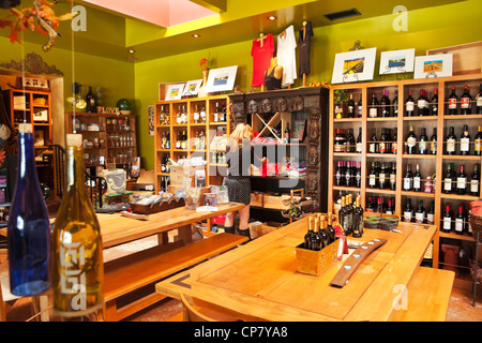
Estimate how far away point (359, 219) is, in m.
2.475
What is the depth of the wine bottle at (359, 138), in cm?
486.3
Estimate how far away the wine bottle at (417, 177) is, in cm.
439.8
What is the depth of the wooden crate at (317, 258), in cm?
178.1
